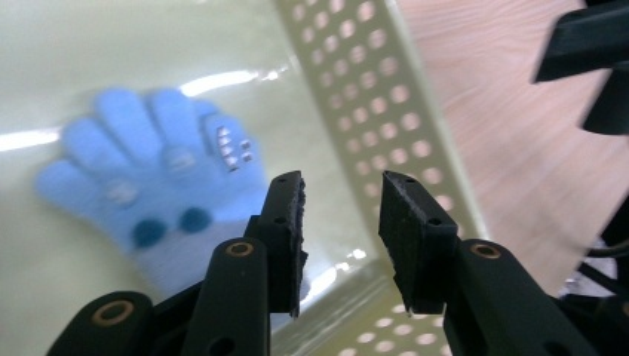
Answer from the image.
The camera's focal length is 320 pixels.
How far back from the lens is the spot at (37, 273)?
Approx. 14 cm.
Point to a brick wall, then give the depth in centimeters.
Not in the image.
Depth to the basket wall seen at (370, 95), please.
Approx. 18 cm.
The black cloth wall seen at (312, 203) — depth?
Not in frame.
